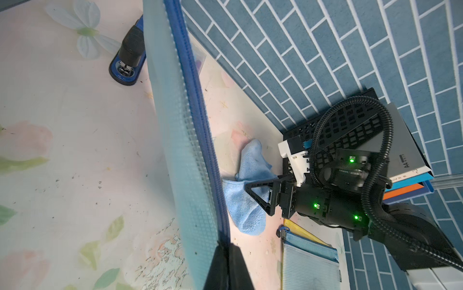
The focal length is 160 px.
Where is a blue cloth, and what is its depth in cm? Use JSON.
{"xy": [248, 213], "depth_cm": 35.2}
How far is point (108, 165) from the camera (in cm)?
23.2
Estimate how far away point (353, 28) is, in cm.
37.6
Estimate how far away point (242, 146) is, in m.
0.441
